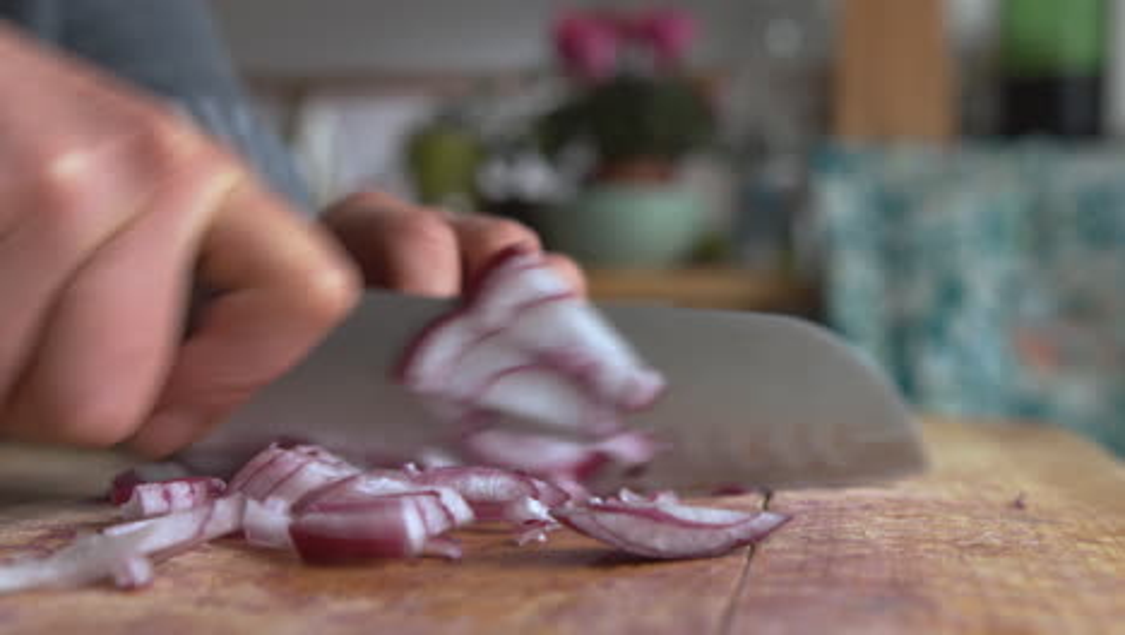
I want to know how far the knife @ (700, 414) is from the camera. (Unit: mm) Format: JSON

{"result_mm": 454}

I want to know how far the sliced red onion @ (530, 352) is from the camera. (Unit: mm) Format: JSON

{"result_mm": 434}

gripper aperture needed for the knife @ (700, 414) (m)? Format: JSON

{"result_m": 0.043}

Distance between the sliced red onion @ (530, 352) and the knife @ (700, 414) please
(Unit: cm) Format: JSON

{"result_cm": 4.9}

